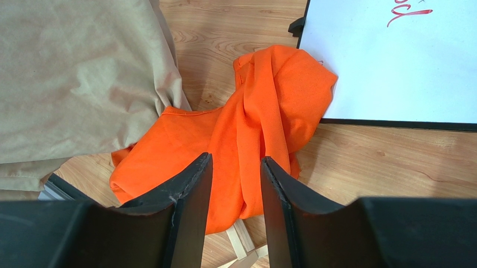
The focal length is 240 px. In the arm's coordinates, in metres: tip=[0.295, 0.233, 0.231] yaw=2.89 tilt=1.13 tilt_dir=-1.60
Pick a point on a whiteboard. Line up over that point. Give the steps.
Whiteboard: at (395, 45)
Spot straight below the gripper: (300, 173)
Error right in the picture: about 0.113 m
Error up in the picture: about 0.110 m
Picture right, in the arm's axes = (cos(yaw), sin(yaw)) = (cos(2.89), sin(2.89)) = (-0.969, 0.249)
Picture up, in the arm's axes = (-sin(yaw), cos(yaw)) = (-0.249, -0.969)
Move = error right * picture right + error up * picture up = 0.113 * (-0.969, 0.249) + 0.110 * (-0.249, -0.969) = (-0.137, -0.078) m
Target = tip + move = (0.295, 0.233) + (-0.137, -0.078) = (0.158, 0.155) m
Length of the move = sqrt((-0.137)^2 + (-0.078)^2) = 0.158 m
Lined up to begin with (within 0.02 m)? 0.158 >= 0.02, so no
